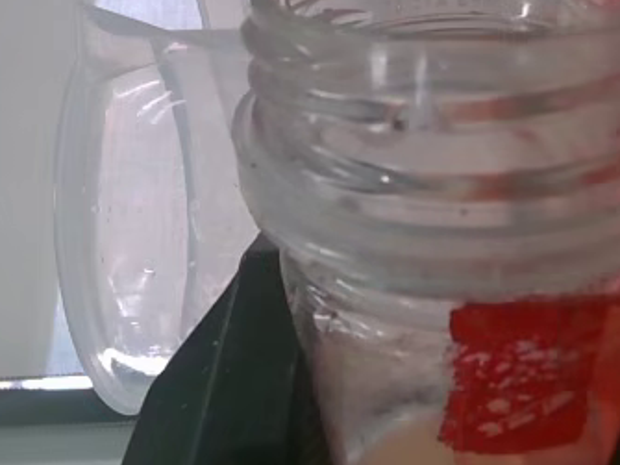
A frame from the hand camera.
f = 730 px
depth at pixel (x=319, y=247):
0.062 meters
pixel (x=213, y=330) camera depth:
0.067 meters
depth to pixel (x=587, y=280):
0.059 meters
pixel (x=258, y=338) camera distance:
0.065 meters
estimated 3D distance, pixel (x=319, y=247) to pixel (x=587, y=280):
0.022 meters
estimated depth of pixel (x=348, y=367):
0.062 meters
